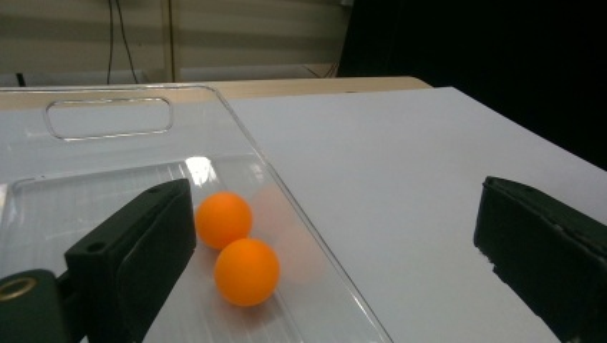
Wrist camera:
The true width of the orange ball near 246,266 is 3.8 cm.
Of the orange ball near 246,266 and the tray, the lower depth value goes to the orange ball.
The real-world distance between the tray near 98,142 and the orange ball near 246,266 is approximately 17.9 cm.
